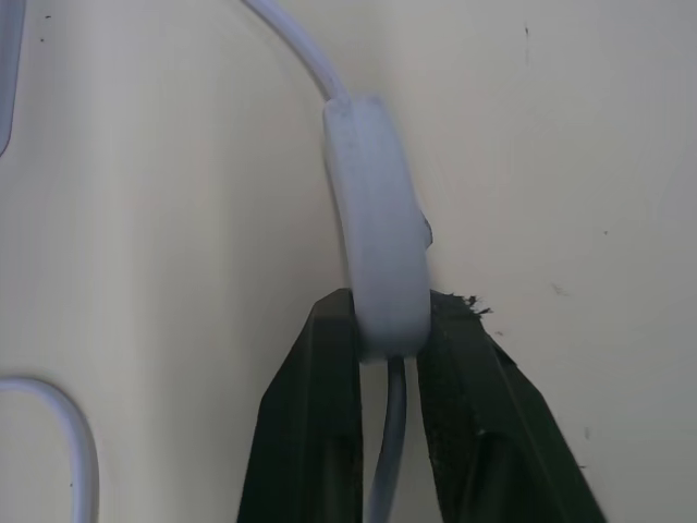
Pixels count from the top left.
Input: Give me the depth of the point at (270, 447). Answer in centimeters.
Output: 6.1 centimeters
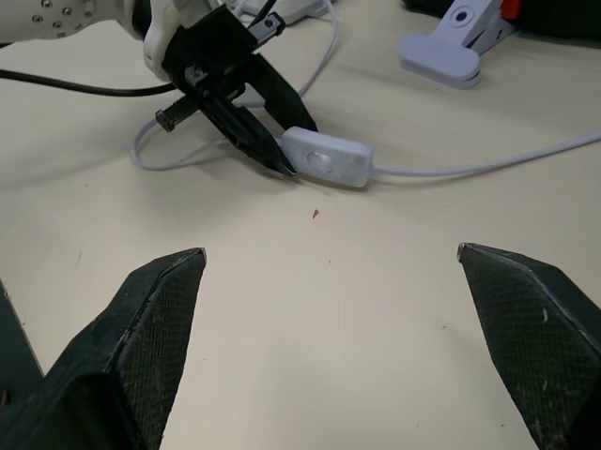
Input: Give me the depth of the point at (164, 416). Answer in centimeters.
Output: 7.3 centimeters
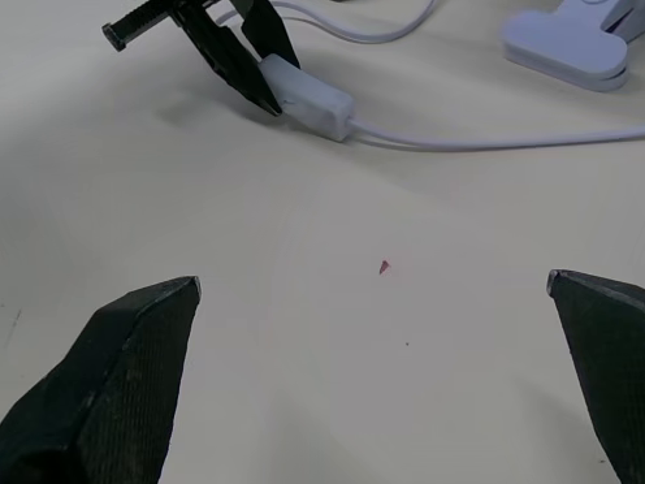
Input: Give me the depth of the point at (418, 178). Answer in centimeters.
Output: 23.7 centimeters
